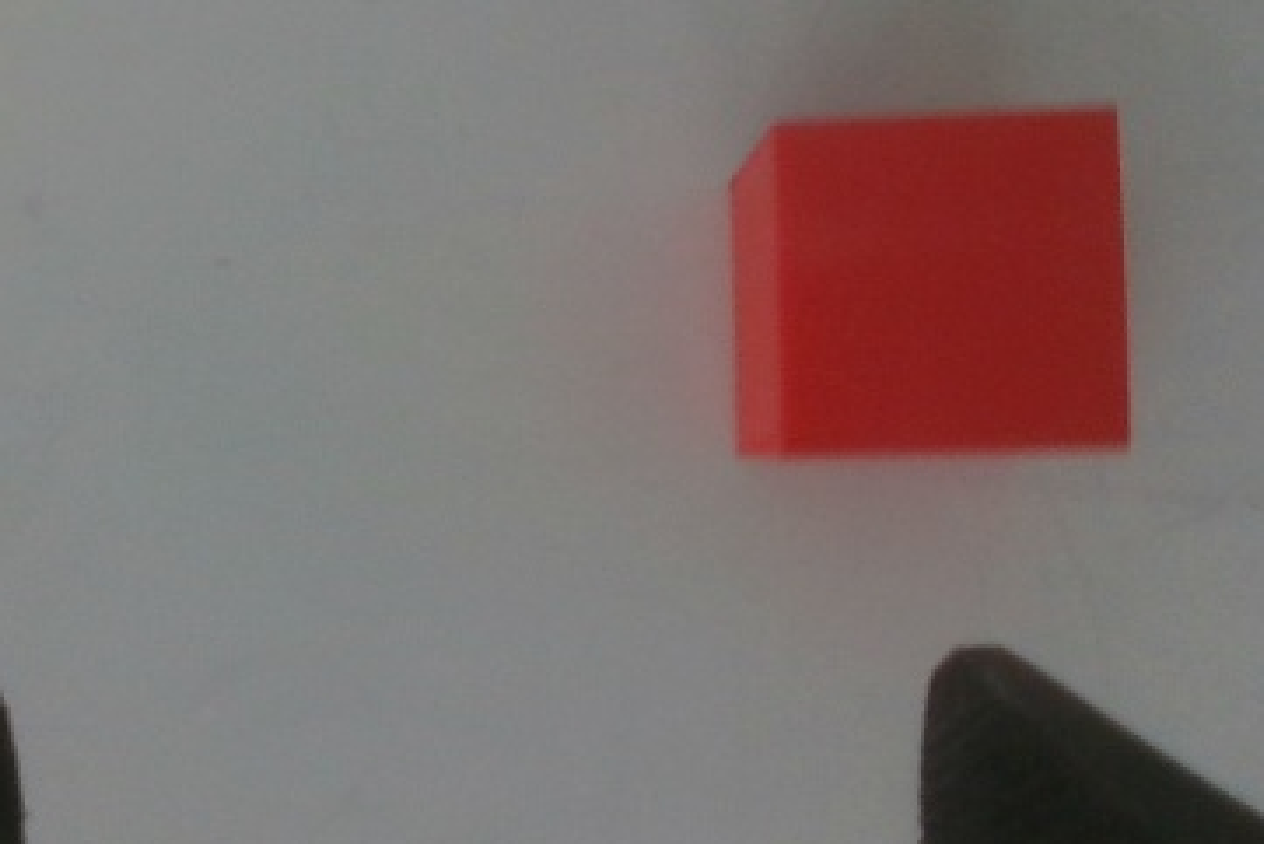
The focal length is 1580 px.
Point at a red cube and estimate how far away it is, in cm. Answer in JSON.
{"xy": [933, 278], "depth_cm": 22.1}
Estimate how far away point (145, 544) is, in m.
0.283
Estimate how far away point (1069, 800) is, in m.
0.093
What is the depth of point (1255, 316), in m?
0.273
